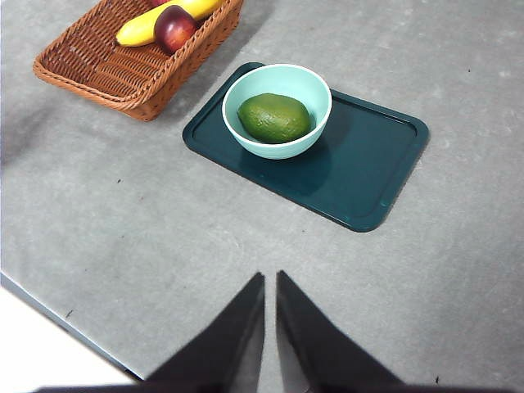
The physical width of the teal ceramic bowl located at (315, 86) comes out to 11.8 cm.
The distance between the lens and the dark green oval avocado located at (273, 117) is 40.4 cm.
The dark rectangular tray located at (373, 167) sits 41.4 cm from the camera.
